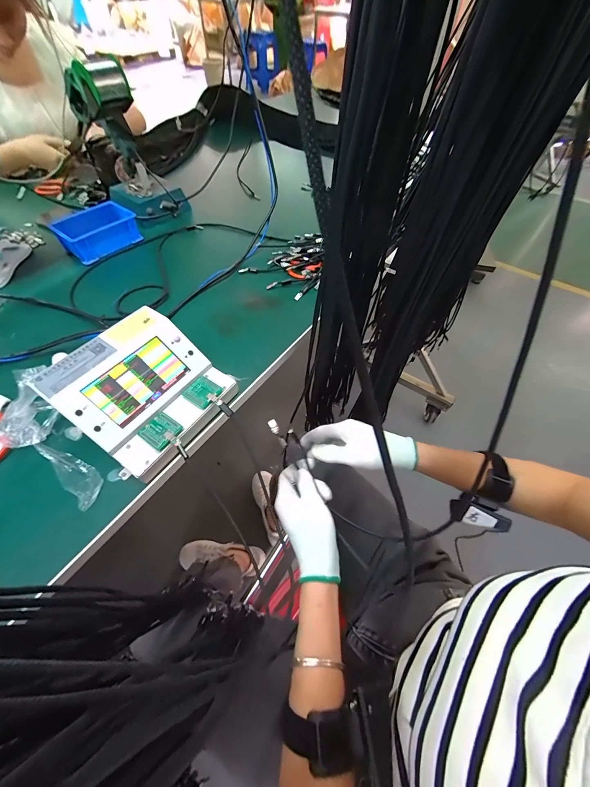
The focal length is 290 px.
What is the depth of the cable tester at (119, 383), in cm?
37.9
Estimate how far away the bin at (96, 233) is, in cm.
61.7
